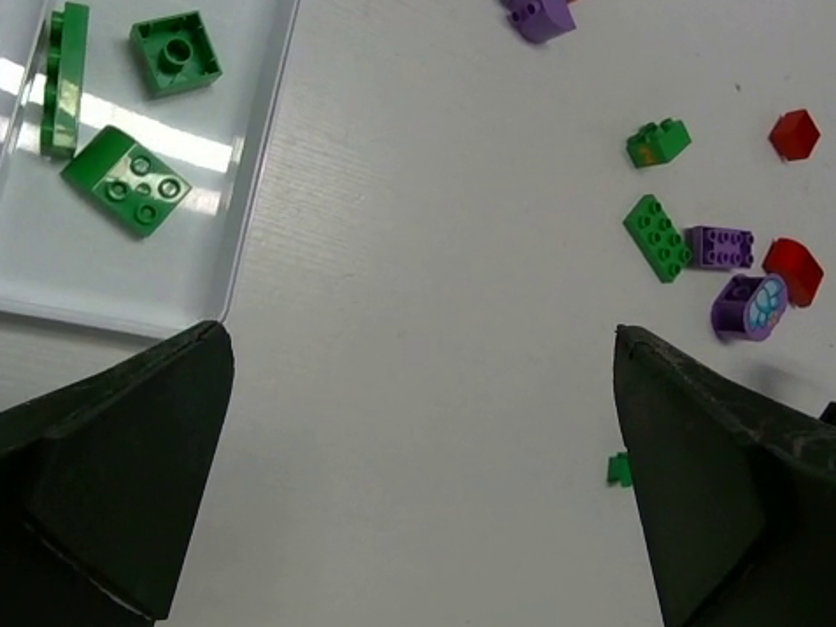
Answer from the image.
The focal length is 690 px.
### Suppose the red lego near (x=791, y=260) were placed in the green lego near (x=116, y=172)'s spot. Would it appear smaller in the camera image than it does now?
No.

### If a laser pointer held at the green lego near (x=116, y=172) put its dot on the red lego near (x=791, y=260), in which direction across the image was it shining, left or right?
Right.

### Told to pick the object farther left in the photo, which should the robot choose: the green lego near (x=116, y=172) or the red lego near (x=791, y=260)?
The green lego.

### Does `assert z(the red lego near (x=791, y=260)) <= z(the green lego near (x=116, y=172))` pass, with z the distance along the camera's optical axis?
No.

